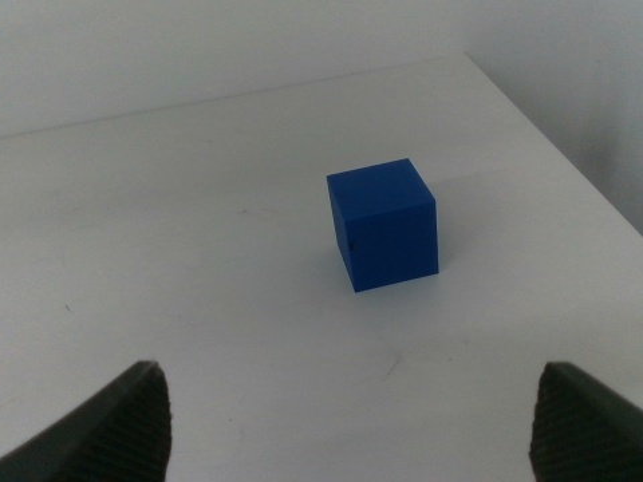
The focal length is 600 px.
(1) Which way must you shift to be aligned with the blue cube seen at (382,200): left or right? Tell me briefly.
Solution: Right, I think.
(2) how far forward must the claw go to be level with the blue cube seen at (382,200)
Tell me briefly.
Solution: Estimated 0.216 metres.
